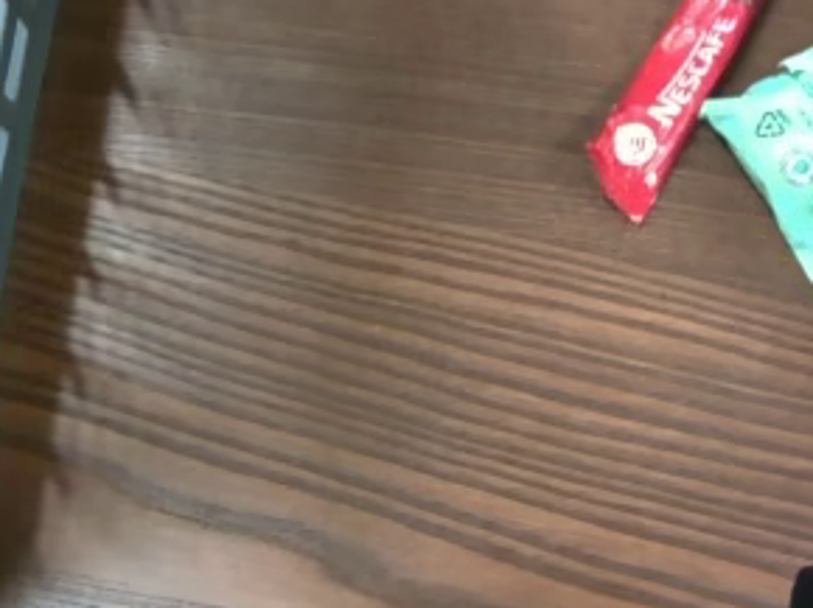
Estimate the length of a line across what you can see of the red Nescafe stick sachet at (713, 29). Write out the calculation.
Actual size ~ 2.5 cm
Endpoints: (678, 8), (739, 45)
Size in pixels = sqrt((739 - 678)**2 + (45 - 8)**2) = 71 px
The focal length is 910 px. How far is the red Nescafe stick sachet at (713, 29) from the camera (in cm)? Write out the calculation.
Depth = focal length * actual size / size in pixels = 910 * 2.5 / 71 = 32.0 cm
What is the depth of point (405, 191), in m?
0.339
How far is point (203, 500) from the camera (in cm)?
32.9
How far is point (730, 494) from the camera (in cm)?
32.0
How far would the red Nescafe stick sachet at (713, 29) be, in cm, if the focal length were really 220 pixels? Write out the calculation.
Depth = focal length * actual size / size in pixels = 220 * 2.5 / 71 = 7.7 cm
